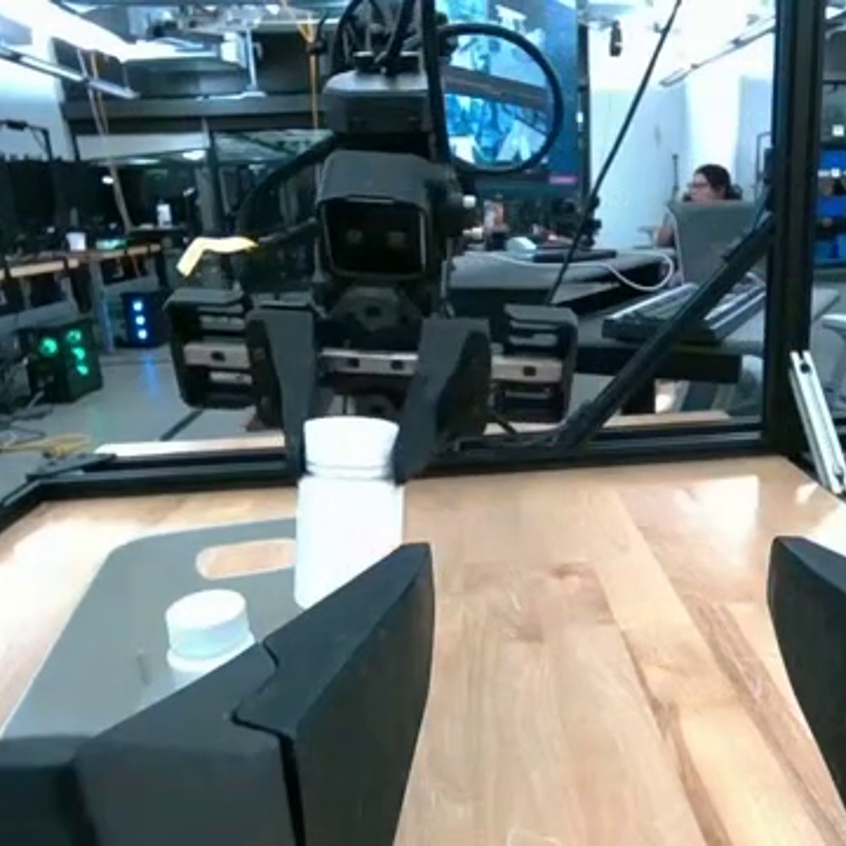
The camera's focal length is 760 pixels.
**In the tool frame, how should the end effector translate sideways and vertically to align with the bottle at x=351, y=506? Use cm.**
7.6 cm left / 6.6 cm down

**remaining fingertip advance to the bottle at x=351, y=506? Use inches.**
6.2 in

